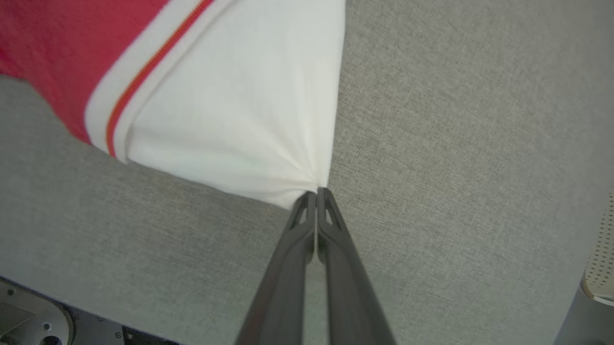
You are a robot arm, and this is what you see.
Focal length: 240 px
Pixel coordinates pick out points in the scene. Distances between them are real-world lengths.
From point (169,115), how far is point (52,74)?
Around 57 mm.
What is the true 3D distance from point (242,109) to point (407,162)?
Around 97 mm.
Of the two, point (407,162) and point (138,205), which one is farther back?
Point (407,162).
Distance from camera to point (169,115): does it exceed 50 mm? Reply YES or NO.
YES.
Give me the range from the camera to point (52,74).
Around 99 mm.
So how far is point (334,185) from point (217,302)?
Around 91 mm.
Out of point (242,109) and point (334,185), which is closer in?
Point (242,109).
Work out how far point (217,302) is from the camera's viewpoint.
Around 127 mm.
